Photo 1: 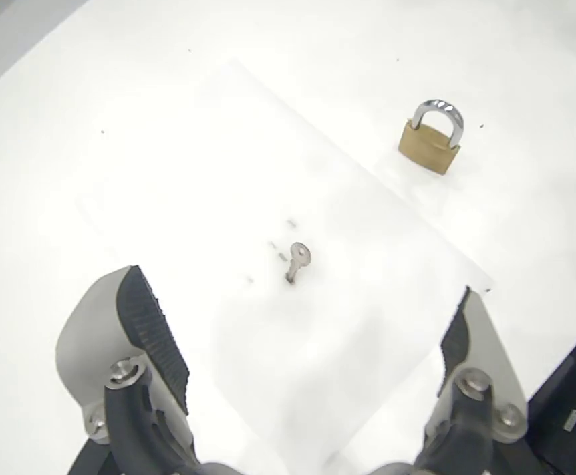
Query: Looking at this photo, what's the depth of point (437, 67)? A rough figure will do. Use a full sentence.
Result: The camera's distance to point (437, 67) comes out to 0.30 metres.
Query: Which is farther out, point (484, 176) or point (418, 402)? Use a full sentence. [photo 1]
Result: Seen from the camera, of point (484, 176) and point (418, 402) the further one is point (484, 176).
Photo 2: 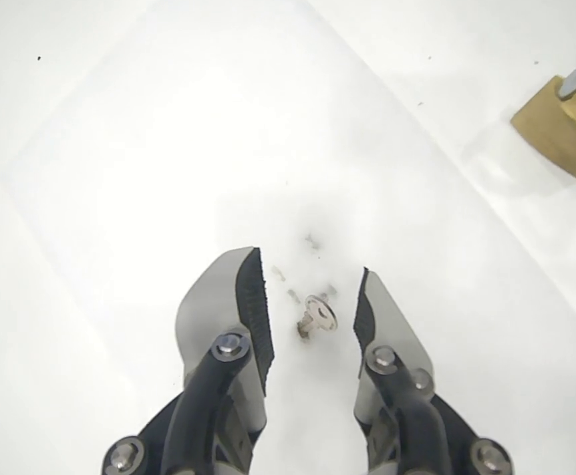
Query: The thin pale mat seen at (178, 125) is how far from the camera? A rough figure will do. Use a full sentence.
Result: In camera coordinates, the thin pale mat seen at (178, 125) has a depth of 0.19 metres.
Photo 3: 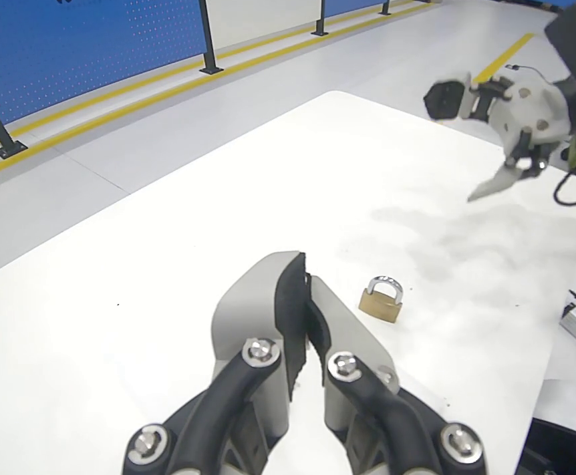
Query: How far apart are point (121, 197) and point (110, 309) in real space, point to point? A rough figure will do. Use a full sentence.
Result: The actual distance between point (121, 197) and point (110, 309) is close to 1.29 metres.
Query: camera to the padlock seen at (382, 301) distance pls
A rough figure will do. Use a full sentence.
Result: The distance from the camera to the padlock seen at (382, 301) is 0.33 metres.
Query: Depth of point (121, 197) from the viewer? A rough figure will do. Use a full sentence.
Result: The camera's distance to point (121, 197) comes out to 1.51 metres.
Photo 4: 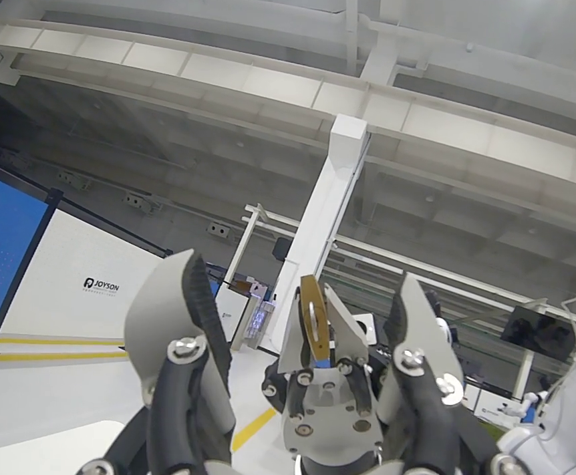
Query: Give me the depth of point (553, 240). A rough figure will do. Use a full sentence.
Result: The depth of point (553, 240) is 8.08 metres.
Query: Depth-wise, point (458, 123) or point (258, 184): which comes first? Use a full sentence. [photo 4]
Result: Comparing how far point (458, 123) and point (258, 184) are from the camera, the nearer is point (458, 123).
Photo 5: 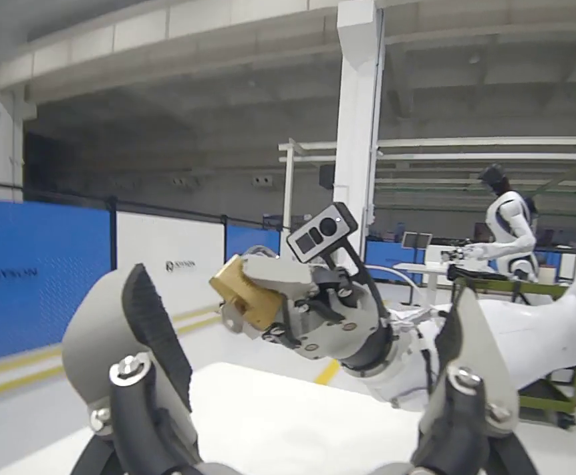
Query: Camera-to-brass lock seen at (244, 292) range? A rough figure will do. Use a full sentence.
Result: The estimated depth of the brass lock seen at (244, 292) from the camera is 0.20 metres.
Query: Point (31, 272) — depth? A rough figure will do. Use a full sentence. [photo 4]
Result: The estimated depth of point (31, 272) from the camera is 2.25 metres.
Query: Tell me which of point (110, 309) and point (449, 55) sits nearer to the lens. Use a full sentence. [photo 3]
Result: Checking point (110, 309) against point (449, 55), the one with less depth is point (110, 309).
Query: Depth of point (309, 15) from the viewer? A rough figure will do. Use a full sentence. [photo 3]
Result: Point (309, 15) sits 3.27 metres from the camera.
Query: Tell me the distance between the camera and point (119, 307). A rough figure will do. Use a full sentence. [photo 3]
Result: Along the camera's viewing axis, point (119, 307) is 0.37 metres out.
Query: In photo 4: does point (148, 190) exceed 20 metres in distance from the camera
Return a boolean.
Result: false
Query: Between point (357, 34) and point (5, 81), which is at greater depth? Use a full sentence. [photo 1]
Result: Ranking point (357, 34) and point (5, 81) by depth, the farther comes out as point (5, 81).
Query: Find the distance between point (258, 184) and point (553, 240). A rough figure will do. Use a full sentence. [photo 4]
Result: The real-world distance between point (258, 184) and point (553, 240) is approximately 8.70 metres.
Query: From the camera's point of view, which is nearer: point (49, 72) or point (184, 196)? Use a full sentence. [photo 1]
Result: Checking point (49, 72) against point (184, 196), the one with less depth is point (184, 196).
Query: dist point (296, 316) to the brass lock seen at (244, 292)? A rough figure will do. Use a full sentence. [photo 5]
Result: The brass lock seen at (244, 292) lies at a distance from point (296, 316) of about 0.06 metres.
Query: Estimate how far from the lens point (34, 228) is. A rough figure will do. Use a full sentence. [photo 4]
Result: Point (34, 228) has a depth from the camera of 2.20 metres.
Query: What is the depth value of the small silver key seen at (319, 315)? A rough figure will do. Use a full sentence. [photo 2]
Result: The small silver key seen at (319, 315) sits 0.16 metres from the camera.
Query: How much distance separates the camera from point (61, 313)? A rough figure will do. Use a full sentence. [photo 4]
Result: The camera's distance to point (61, 313) comes out to 2.55 metres.
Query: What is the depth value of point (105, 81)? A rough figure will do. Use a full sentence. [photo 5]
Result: Looking through the camera, point (105, 81) is about 9.66 metres away.
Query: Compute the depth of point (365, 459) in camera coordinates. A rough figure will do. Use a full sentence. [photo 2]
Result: The distance from the camera to point (365, 459) is 0.15 metres.
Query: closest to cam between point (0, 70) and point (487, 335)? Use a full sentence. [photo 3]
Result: Comparing point (0, 70) and point (487, 335), the smaller distance from the camera belongs to point (487, 335).
